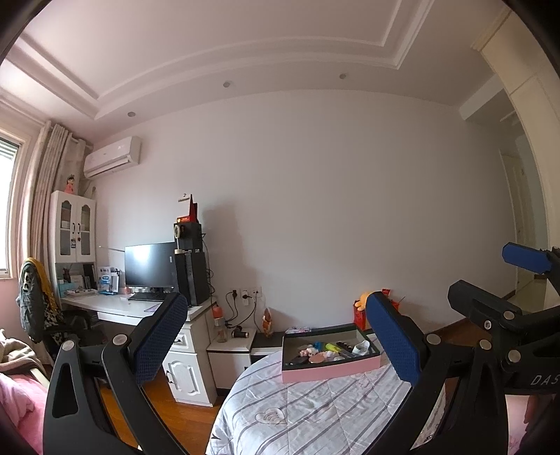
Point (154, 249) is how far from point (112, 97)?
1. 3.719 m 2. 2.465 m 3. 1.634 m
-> 3
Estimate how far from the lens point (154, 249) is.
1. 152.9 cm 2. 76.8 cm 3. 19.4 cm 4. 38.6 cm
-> 1
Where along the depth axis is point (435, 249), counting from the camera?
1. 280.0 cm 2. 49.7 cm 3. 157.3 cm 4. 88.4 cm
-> 3
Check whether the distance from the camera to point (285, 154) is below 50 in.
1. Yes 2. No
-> 2
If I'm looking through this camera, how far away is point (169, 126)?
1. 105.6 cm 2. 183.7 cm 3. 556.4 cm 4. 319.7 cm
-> 2
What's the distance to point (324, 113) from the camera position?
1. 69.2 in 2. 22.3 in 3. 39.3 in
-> 1
